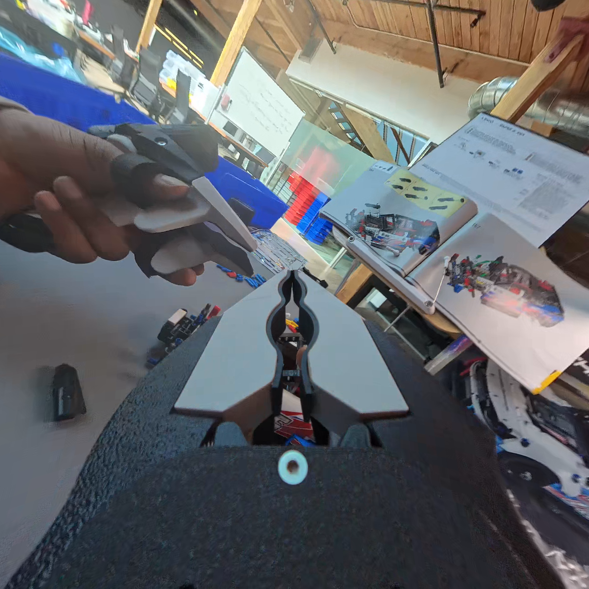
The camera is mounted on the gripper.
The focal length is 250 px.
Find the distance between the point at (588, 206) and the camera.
2.643 metres.
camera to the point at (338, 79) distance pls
4.671 metres.
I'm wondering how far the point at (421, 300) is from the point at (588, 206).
3.786 metres.
